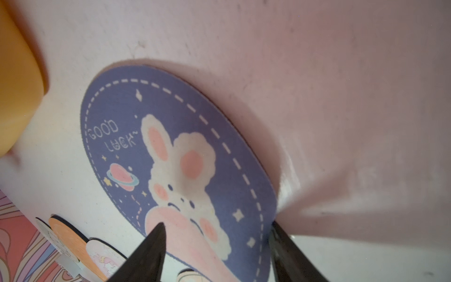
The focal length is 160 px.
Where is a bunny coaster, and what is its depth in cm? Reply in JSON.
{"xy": [179, 171], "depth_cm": 10.4}
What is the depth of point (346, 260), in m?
0.087
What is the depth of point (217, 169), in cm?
9.0
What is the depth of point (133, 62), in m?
0.089
